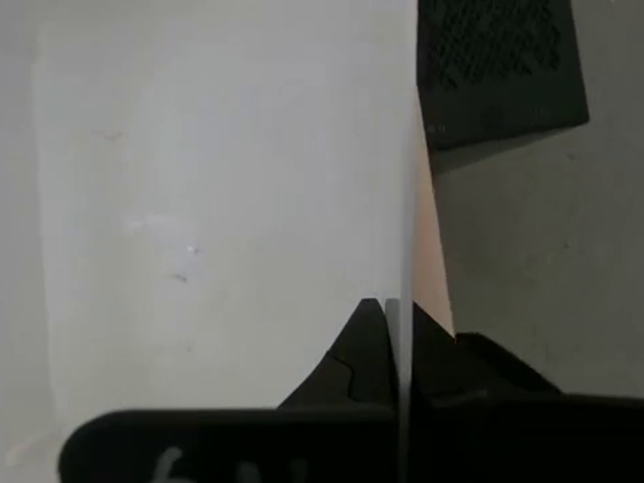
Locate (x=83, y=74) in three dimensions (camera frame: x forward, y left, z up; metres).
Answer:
(0.198, 0.109, 0.076)

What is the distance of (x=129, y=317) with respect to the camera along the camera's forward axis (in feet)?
0.696

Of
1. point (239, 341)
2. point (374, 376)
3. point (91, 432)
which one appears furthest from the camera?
point (239, 341)

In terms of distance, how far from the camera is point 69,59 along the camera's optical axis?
0.197 m

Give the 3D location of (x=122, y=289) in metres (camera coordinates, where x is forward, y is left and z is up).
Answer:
(0.211, 0.097, -0.023)

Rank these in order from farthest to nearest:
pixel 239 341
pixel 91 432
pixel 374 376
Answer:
pixel 239 341, pixel 374 376, pixel 91 432

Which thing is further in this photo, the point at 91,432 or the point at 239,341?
the point at 239,341

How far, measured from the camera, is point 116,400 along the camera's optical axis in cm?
21.9

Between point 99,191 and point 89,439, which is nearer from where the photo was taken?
point 89,439

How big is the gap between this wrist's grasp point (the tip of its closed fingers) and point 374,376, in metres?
0.041

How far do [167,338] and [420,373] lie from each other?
170 mm

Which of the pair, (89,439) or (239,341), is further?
(239,341)

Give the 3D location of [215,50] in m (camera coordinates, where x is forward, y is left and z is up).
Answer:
(0.193, 0.047, 0.085)

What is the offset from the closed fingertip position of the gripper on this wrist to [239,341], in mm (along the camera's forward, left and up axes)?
(96, 51, -28)

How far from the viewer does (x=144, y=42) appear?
0.195m

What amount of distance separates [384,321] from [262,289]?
11.7 centimetres

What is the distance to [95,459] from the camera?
37mm

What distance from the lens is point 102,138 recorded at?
20.2 centimetres

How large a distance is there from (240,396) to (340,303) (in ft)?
0.220

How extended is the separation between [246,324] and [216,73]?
0.114 metres

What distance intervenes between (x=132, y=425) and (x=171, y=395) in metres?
0.196

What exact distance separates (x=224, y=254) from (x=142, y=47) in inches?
3.92

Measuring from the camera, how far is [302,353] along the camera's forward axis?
0.201 meters

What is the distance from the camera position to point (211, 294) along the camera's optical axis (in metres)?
0.204

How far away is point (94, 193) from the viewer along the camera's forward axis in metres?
0.206

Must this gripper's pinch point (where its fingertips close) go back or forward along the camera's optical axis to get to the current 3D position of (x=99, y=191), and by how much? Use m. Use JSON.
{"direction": "forward", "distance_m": 0.097}
